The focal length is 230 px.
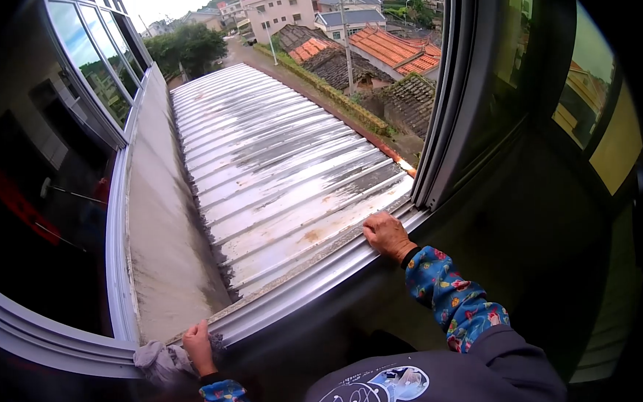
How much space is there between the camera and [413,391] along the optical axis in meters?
0.166

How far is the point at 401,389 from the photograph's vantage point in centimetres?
17.8

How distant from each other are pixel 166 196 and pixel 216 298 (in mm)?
728

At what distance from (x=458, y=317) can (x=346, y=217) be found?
5.493ft

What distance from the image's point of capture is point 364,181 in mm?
2190

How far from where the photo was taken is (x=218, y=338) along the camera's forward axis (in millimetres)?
381

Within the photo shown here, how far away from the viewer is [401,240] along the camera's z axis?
0.444m

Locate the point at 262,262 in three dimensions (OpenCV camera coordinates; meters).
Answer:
(-0.437, 0.463, 1.622)

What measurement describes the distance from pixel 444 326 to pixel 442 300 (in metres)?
0.048

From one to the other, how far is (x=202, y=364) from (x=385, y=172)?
222.0 cm

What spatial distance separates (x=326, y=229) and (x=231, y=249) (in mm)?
797

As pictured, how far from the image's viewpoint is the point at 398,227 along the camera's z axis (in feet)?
1.533

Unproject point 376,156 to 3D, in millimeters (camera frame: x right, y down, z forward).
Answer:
(582, -474, 2340)

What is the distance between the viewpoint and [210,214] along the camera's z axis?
187.5cm

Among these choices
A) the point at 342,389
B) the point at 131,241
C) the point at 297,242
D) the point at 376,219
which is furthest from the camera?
the point at 297,242

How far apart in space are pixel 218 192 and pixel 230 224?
1.353 feet

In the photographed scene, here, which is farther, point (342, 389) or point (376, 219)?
point (376, 219)

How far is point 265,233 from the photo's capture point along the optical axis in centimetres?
185.0

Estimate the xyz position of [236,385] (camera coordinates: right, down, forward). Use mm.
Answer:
(-160, 360, 311)

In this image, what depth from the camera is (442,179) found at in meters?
0.451

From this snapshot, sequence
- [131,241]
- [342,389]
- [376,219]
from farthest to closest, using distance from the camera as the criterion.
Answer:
1. [131,241]
2. [376,219]
3. [342,389]

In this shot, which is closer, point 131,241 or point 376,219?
point 376,219

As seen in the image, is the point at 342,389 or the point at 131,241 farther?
the point at 131,241
